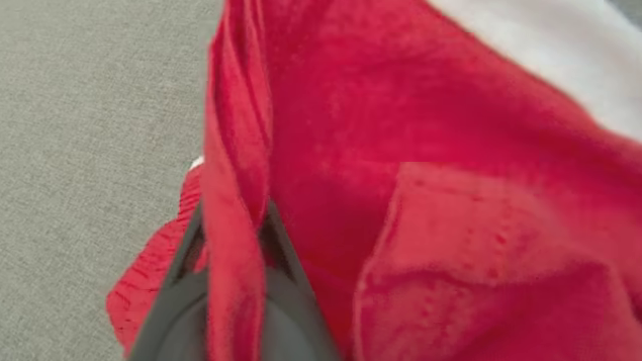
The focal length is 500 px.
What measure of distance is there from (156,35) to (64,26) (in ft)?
0.324

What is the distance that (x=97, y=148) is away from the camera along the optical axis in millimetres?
256

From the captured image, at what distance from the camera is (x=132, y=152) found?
0.247 meters

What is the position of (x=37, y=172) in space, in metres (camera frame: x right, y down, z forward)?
(-0.160, -0.004, 0.261)

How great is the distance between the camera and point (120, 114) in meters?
0.264

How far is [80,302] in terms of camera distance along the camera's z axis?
0.211 m

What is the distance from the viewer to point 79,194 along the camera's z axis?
0.243 m

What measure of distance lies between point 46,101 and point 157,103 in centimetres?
9.5

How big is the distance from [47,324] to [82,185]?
0.237 ft

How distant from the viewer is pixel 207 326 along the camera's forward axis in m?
0.073

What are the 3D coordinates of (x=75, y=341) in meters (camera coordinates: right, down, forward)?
(-0.106, 0.071, 0.203)

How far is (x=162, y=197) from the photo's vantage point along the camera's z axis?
0.743 feet

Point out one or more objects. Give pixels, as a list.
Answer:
- red cloth [479,209]

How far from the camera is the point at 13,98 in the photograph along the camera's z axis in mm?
308
